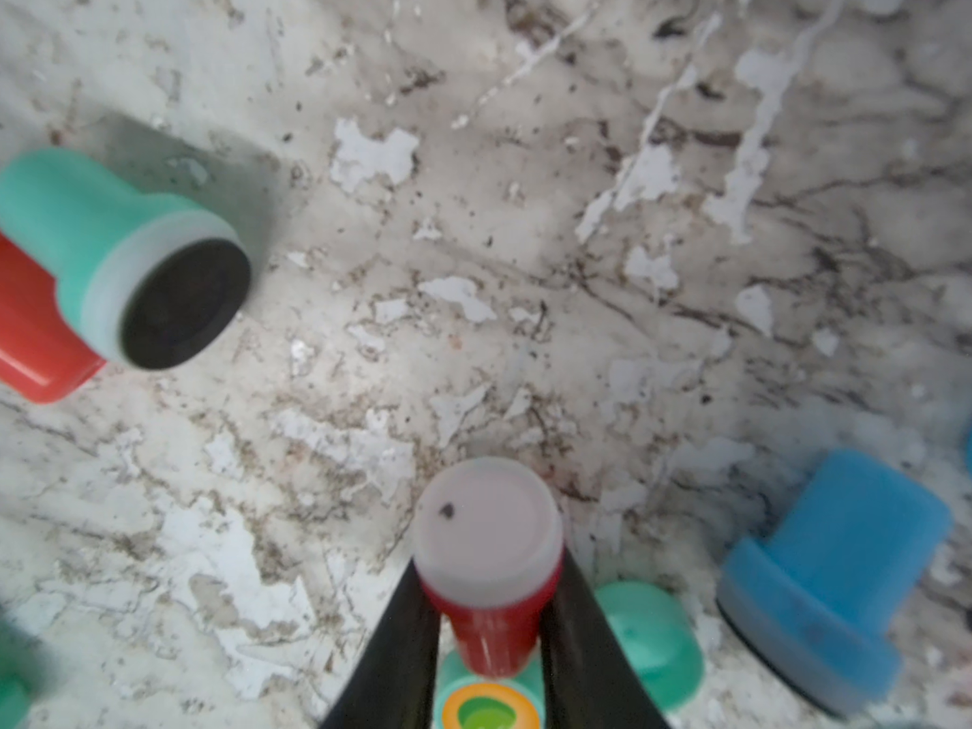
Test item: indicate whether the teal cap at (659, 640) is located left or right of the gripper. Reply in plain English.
Right, no doubt.
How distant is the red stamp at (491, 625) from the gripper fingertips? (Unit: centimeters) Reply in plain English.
2.1 cm.
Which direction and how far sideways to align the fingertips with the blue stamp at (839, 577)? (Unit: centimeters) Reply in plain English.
5.8 cm to the right, more or less.
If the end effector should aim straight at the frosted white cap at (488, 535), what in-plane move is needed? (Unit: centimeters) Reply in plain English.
Needs 0.1 cm to the right and 2.4 cm up to point at the frosted white cap at (488, 535).
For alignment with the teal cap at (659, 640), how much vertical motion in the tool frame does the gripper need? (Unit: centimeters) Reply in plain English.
Nudge it 1.0 cm down.
